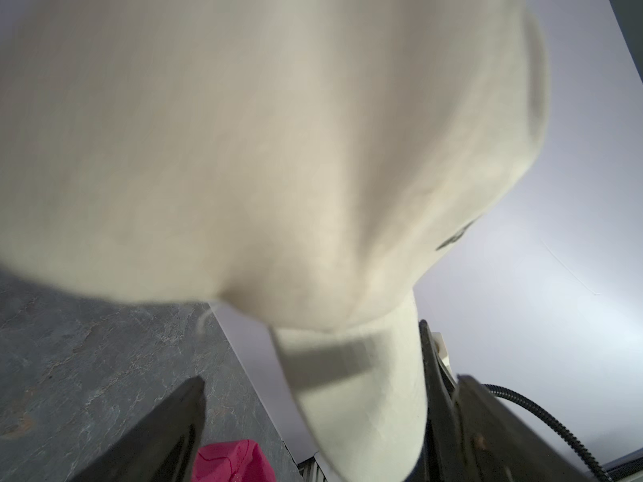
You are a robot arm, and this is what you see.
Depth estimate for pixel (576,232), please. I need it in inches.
20.7in

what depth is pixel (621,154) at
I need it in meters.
0.506m

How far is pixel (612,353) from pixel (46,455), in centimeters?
87.0cm

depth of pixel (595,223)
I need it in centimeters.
52.1cm

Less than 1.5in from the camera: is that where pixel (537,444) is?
No

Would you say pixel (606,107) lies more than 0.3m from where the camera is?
Yes

